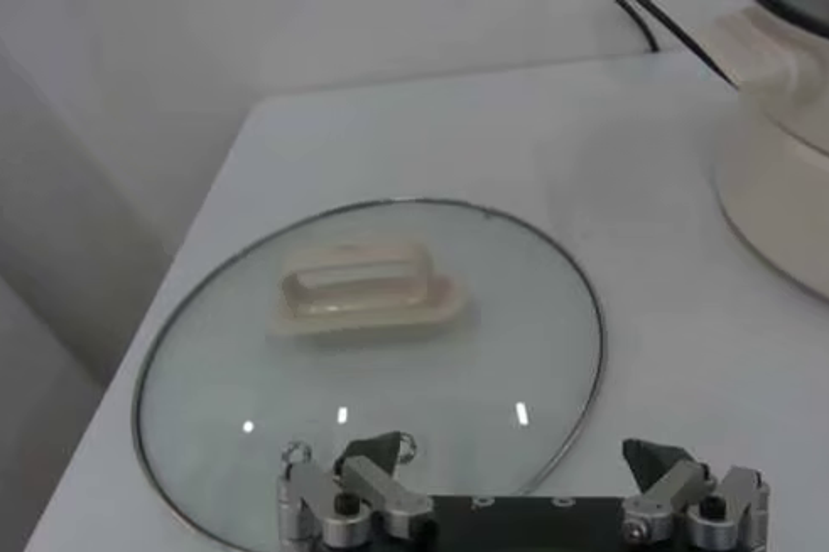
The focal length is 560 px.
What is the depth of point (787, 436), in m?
0.284
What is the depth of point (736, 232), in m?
0.395
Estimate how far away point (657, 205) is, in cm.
42.5
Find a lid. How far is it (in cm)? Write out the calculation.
Location: (468, 372)
Edge pixels: (133, 431), (596, 305)
Size in the image = √((596 - 133)² + (431 - 305)²) = 480 px
Physical size ≈ 28.1 cm
Depth = focal length × physical size / size in the image = 560 × 28.1 / 480 = 32.8 cm
